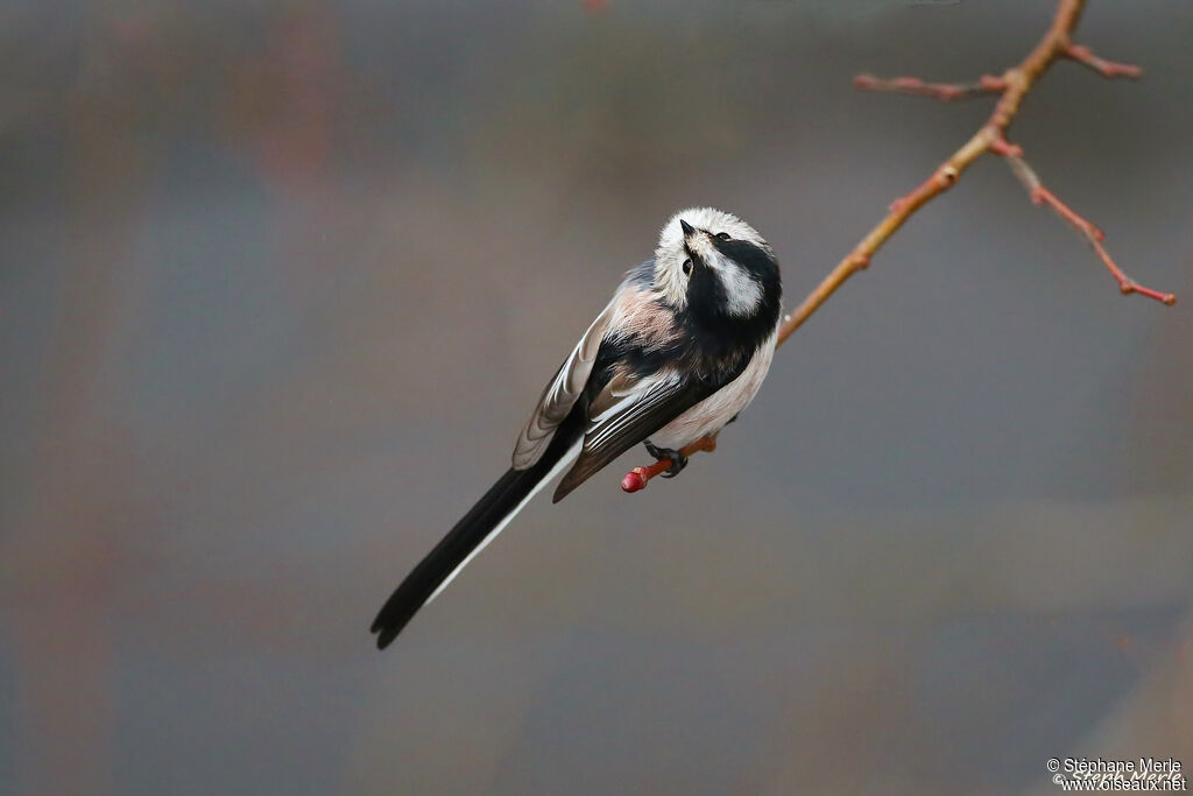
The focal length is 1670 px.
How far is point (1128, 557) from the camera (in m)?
0.475
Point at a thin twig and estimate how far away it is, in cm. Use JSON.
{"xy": [1078, 225], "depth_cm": 38.0}
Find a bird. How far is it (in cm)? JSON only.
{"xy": [633, 384], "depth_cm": 40.5}
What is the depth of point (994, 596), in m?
0.499
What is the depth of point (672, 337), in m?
0.402
